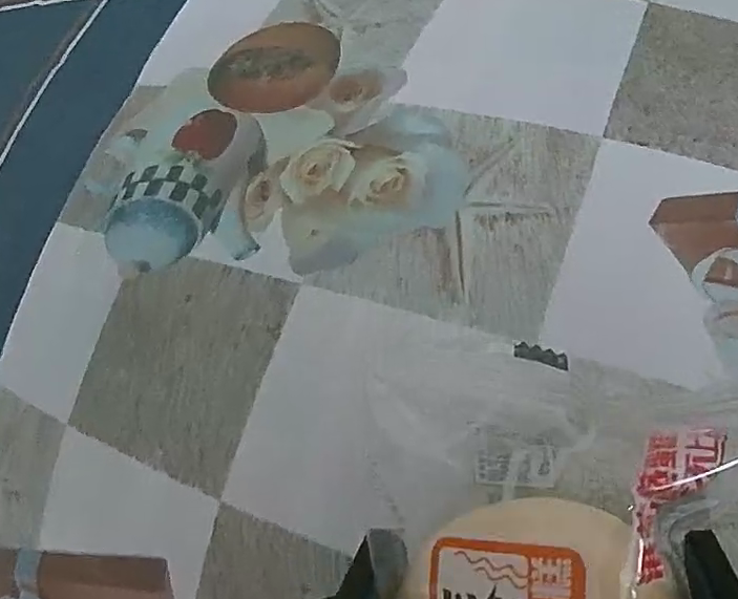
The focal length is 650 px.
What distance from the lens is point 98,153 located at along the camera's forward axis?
0.770 feet

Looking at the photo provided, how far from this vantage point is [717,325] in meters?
0.14

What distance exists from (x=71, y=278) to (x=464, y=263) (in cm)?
14.0

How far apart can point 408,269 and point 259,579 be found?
0.292 ft

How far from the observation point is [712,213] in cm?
14.8

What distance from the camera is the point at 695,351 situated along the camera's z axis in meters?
0.14

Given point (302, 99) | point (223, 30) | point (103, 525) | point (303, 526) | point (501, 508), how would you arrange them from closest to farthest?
point (501, 508), point (303, 526), point (103, 525), point (302, 99), point (223, 30)

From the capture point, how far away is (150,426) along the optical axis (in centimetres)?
18.0

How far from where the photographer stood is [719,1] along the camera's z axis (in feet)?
0.57

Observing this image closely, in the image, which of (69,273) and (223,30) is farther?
(223,30)

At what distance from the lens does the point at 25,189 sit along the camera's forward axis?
247mm

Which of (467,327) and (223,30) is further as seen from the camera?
(223,30)

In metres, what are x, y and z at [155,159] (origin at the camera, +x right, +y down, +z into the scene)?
(-0.078, -0.050, 0.220)

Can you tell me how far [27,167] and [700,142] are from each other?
260 mm

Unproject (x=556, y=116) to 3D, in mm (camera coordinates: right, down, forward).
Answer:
(51, -53, 173)

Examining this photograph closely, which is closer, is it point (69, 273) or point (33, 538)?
point (33, 538)

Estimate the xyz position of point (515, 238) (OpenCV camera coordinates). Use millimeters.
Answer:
(37, -16, 163)

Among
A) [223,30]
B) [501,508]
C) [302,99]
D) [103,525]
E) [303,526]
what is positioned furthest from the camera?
[223,30]

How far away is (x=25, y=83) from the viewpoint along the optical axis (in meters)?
0.28

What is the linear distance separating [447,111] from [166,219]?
0.10 meters

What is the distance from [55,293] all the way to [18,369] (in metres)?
0.03

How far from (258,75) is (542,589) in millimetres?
195

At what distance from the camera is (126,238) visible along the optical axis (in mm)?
211
